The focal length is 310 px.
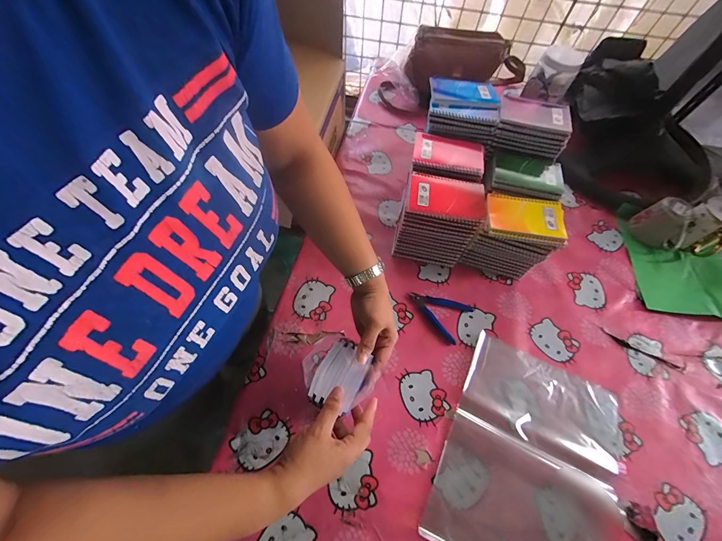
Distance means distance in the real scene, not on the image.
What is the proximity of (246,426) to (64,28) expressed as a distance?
509 mm

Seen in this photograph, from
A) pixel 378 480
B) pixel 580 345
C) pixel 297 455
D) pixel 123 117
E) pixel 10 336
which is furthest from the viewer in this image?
pixel 580 345

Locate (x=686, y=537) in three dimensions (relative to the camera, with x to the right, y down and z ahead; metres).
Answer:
(0.469, 0.385, 0.451)

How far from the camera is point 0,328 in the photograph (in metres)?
0.14

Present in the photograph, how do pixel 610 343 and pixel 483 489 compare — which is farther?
pixel 610 343

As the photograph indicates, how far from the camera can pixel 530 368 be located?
0.56 metres

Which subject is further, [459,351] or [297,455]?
[459,351]

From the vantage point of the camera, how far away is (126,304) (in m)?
0.19

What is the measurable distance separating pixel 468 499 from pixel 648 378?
395 millimetres

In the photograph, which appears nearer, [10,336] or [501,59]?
[10,336]

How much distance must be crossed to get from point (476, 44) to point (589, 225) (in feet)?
1.77

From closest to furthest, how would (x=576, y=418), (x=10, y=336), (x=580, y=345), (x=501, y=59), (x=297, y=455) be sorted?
(x=10, y=336), (x=297, y=455), (x=576, y=418), (x=580, y=345), (x=501, y=59)

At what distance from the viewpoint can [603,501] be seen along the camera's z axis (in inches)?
18.39

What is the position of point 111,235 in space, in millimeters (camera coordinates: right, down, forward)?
(-141, -20, 176)

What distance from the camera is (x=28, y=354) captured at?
0.497 ft

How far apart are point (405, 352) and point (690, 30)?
1.14 m

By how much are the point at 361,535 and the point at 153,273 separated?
46.6cm

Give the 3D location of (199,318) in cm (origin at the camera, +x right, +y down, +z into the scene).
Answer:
(-12.1, 3.6, 23.5)

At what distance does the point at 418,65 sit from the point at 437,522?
1.01 meters

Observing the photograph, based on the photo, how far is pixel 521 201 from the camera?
57.3 cm

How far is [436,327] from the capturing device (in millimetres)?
593

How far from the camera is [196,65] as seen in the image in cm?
19.4

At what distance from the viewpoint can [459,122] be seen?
2.029ft
